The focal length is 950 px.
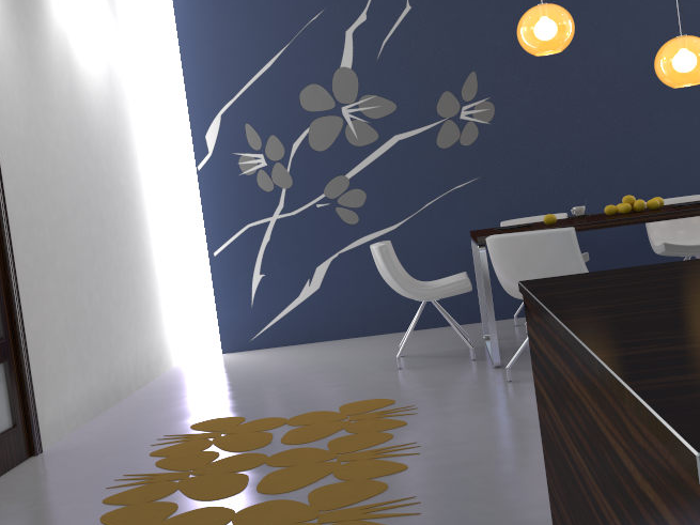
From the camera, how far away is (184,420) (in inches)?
209

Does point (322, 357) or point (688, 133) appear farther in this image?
point (688, 133)

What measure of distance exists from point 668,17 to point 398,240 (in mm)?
2727

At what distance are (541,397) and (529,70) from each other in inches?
241

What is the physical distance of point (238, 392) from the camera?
595 cm

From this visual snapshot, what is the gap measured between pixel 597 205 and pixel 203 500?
15.8ft

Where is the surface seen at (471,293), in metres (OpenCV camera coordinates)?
(0.98, 0.25, 7.68)

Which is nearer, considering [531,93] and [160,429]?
[160,429]

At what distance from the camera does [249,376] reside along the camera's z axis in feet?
21.4

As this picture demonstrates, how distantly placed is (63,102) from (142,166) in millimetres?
1503

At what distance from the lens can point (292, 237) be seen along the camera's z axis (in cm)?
777

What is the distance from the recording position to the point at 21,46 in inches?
211

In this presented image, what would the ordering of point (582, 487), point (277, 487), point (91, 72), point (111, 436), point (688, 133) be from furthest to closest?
1. point (688, 133)
2. point (91, 72)
3. point (111, 436)
4. point (277, 487)
5. point (582, 487)

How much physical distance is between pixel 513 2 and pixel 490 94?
74 cm

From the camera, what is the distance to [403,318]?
7.74 metres

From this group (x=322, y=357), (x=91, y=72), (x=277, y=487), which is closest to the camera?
(x=277, y=487)

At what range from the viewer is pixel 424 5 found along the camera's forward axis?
24.8ft

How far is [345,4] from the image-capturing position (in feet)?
25.0

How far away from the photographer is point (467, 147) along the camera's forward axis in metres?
7.60

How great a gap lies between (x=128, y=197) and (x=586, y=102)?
11.9 ft

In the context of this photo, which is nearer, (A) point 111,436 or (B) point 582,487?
(B) point 582,487

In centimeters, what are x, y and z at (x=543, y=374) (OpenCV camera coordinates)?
(33, 19, 165)

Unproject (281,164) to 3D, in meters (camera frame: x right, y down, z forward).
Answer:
(-0.56, -0.81, 7.74)
